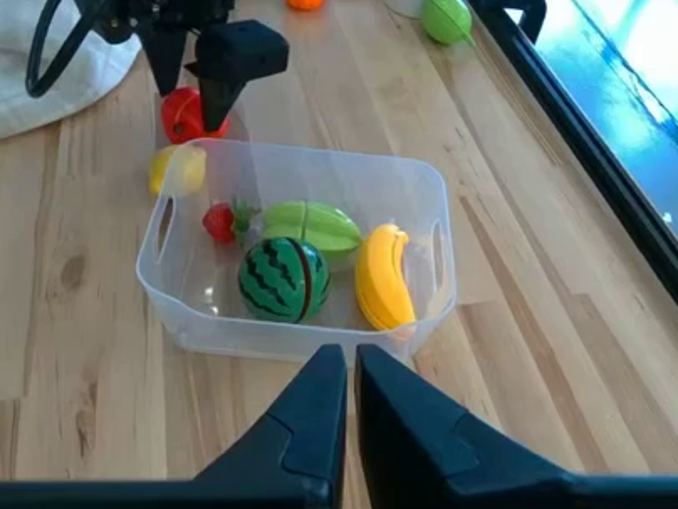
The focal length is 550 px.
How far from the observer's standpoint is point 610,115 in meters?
2.516

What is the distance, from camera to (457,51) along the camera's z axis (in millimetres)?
688

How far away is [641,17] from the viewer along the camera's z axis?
124.26 inches

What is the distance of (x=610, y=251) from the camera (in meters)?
0.496

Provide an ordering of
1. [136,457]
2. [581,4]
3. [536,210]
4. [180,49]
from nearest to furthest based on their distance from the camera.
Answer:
[136,457] → [180,49] → [536,210] → [581,4]

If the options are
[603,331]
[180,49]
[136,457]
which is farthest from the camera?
[603,331]

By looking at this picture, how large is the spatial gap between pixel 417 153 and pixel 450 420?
499 millimetres

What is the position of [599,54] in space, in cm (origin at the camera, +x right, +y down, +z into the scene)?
(130.6, -100.3, 285.9)

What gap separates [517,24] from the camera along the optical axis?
0.707 metres

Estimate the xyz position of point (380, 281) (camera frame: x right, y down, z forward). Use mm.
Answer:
(28, 19, 391)

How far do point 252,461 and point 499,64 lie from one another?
0.696m

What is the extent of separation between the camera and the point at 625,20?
3128 millimetres

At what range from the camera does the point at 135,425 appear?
0.341 m

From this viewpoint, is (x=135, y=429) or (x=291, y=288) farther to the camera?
(x=291, y=288)

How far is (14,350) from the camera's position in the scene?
363mm

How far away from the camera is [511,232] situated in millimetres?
497

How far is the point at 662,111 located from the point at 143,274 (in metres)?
2.808

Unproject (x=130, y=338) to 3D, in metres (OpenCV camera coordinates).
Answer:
(-0.150, 0.060, 0.381)

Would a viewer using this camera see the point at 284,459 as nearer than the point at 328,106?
Yes

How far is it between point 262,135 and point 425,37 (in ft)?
0.937

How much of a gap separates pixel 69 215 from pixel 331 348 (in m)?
0.413

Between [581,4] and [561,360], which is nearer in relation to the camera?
[561,360]

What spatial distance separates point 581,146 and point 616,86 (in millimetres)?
2441
